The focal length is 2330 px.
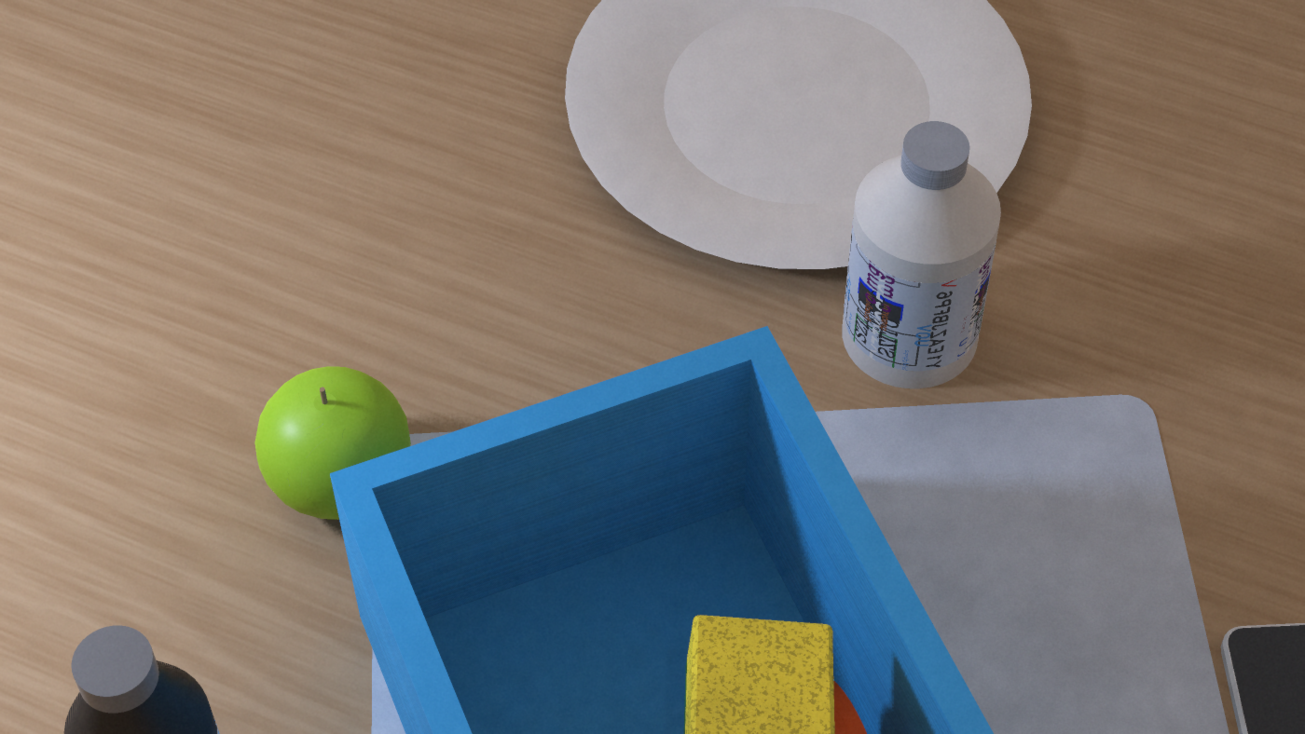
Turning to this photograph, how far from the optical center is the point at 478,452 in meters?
0.980

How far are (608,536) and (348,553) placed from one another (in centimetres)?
12.6

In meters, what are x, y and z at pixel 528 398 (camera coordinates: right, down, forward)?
(-0.061, 0.015, 1.144)

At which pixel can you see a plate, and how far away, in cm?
(783,111), 124.8 cm

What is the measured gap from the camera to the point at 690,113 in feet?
4.094

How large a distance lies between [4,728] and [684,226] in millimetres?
412

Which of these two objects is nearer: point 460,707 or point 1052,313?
point 460,707

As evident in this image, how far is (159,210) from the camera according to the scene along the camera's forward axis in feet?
3.987

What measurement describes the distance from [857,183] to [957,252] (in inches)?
6.36

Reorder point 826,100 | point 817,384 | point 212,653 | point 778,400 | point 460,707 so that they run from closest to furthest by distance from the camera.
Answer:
point 460,707 < point 778,400 < point 212,653 < point 817,384 < point 826,100

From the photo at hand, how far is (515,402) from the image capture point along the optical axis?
114.2 centimetres

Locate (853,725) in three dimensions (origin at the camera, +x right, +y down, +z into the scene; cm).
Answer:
(8.1, 14.4, 93.8)

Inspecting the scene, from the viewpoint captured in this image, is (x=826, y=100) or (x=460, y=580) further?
(x=826, y=100)

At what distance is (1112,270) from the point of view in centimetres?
118.9

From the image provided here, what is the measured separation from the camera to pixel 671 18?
128.2 cm

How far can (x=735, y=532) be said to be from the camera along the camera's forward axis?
1094 mm

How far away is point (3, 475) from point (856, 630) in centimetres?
42.3

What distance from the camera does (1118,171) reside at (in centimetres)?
122.8
